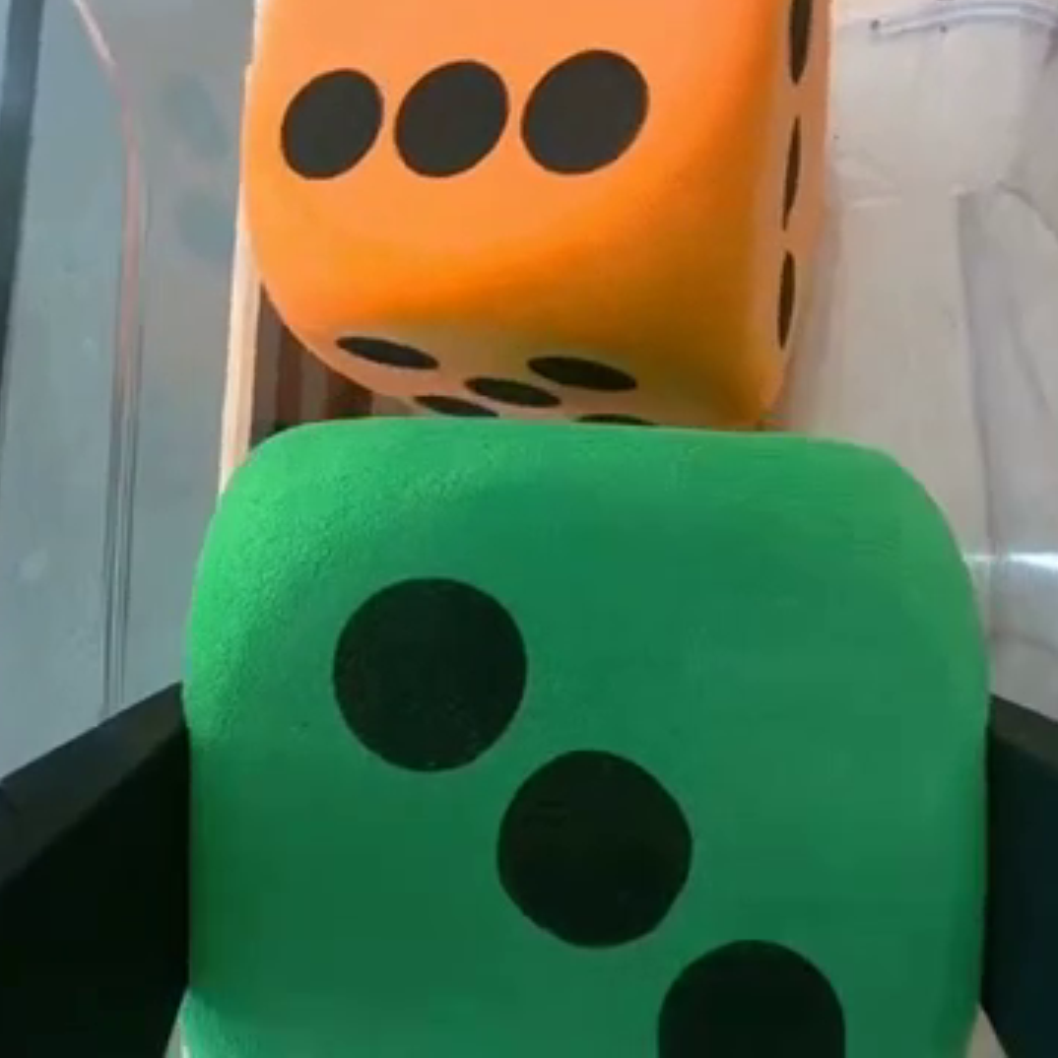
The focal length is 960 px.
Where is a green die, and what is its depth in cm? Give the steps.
Location: (583, 766)
Opposite edges: (193, 738), (985, 738)
Apparent size = 985 − 193 = 792 px
Real size ≈ 7.2 cm
Depth = focal length × real size ÷ apparent size = 960 × 7.2 ÷ 792 = 8.7 cm
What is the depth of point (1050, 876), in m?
0.079
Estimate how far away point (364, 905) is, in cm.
8.5
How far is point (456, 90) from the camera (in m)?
0.129
